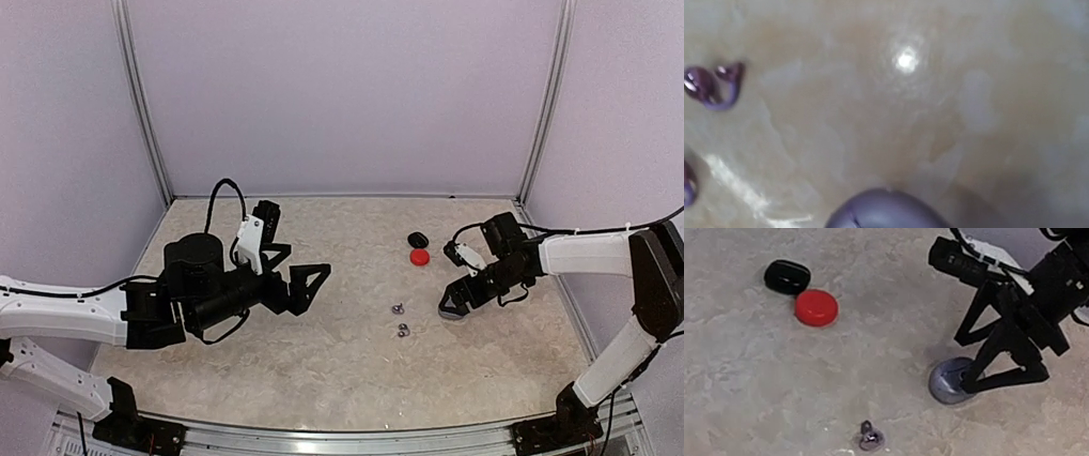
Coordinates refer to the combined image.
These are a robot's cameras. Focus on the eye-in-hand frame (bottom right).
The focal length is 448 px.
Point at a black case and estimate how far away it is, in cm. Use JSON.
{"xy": [787, 276], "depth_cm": 52.7}
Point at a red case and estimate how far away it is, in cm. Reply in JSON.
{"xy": [815, 308], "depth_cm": 49.4}
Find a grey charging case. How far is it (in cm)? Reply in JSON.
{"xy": [950, 380], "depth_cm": 43.3}
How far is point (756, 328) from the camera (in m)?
0.476
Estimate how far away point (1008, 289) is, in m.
0.381
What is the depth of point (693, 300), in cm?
49.2
